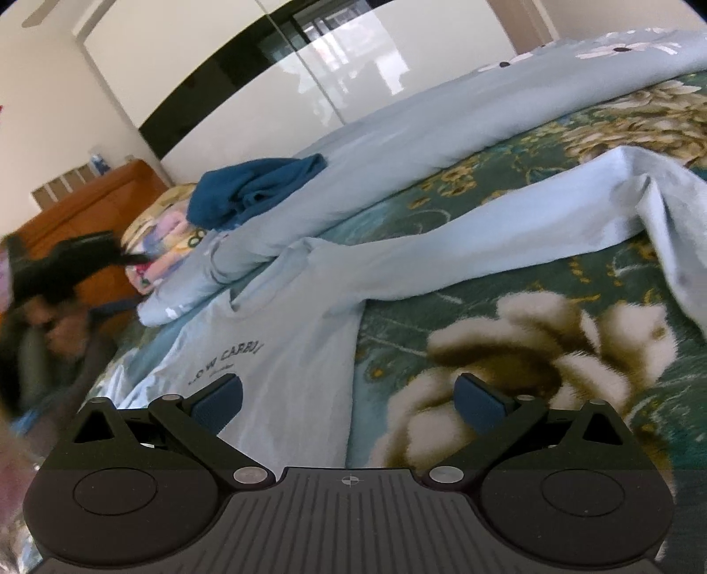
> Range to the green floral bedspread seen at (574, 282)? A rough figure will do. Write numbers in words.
One hundred fifty-three millimetres
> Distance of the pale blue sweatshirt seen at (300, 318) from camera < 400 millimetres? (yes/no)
Yes
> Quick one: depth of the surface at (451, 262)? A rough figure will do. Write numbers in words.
Two hundred twenty-two millimetres
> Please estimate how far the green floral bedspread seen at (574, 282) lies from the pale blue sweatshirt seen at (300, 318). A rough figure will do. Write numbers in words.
Two hundred eighteen millimetres
